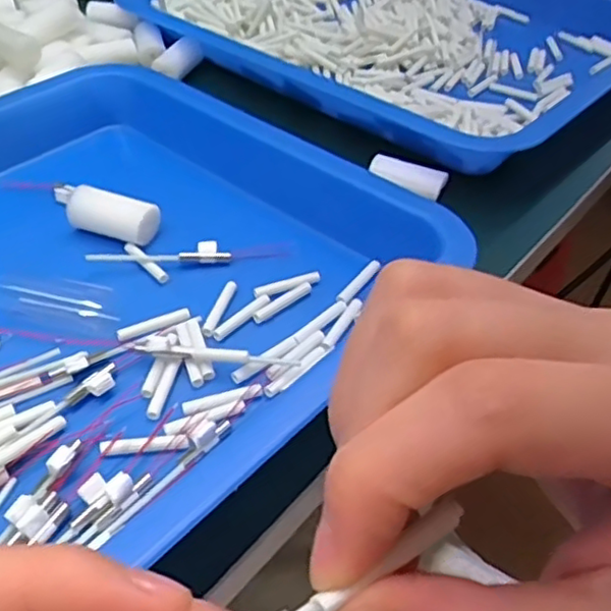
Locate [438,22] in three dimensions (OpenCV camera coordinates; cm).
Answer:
(9.7, -20.8, 49.7)

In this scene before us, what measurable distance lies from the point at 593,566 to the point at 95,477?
15.1 cm

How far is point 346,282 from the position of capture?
0.295 m

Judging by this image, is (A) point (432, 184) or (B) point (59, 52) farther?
(B) point (59, 52)

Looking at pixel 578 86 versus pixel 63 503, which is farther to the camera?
pixel 578 86

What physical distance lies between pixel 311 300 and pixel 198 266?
0.178 feet

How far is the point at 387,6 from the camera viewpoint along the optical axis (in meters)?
0.509

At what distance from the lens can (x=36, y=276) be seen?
11.50 inches

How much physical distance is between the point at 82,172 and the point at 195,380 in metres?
0.178

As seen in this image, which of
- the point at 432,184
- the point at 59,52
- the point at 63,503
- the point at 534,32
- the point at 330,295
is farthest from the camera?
the point at 534,32

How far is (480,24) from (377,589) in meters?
0.484

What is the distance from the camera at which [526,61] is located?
18.33 inches

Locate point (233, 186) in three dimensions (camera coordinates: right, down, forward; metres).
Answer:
(-0.038, -0.063, 0.352)

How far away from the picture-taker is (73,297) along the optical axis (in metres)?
0.283

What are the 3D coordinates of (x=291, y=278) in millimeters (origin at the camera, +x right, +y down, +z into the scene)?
(-6, -12, 292)

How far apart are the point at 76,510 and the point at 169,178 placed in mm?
204

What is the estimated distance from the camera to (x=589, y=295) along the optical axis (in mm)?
528

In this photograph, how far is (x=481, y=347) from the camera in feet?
0.367

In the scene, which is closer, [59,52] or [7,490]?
[7,490]

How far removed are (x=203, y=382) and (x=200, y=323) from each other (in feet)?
0.099

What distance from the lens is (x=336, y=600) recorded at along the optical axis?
0.357 feet

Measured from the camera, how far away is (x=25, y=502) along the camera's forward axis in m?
0.208

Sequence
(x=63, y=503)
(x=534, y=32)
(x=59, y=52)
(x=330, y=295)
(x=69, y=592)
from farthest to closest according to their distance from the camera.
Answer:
(x=534, y=32) → (x=59, y=52) → (x=330, y=295) → (x=63, y=503) → (x=69, y=592)
